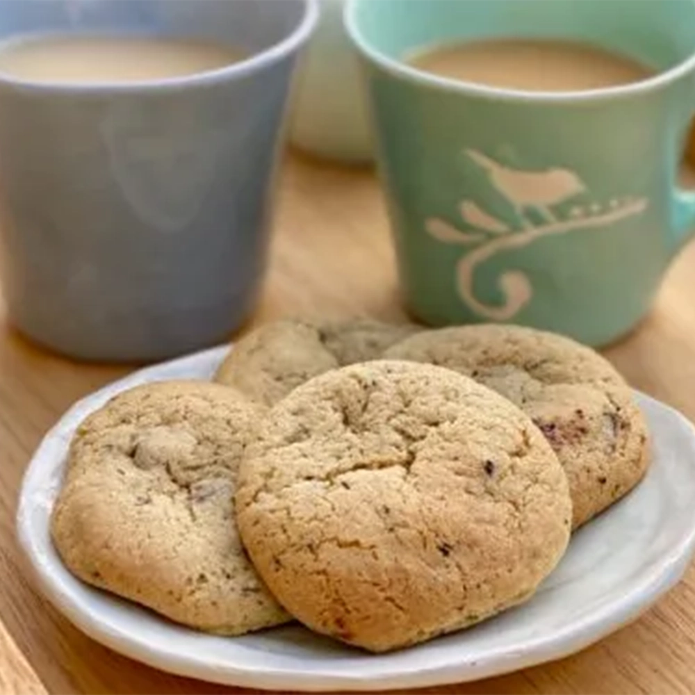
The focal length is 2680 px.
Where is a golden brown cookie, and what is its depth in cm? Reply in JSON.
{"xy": [400, 503], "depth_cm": 59.3}
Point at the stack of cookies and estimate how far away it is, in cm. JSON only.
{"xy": [352, 479], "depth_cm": 60.0}
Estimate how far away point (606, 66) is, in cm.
74.1
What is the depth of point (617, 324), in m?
0.720
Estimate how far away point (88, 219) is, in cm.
69.2
